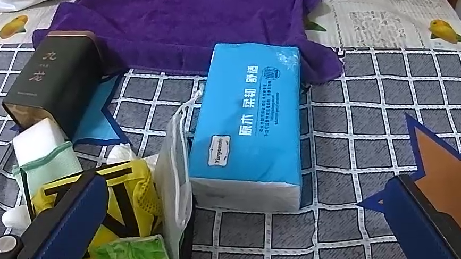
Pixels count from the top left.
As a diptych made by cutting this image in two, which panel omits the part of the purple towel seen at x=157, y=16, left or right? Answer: right
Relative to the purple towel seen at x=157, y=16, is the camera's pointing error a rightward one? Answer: yes
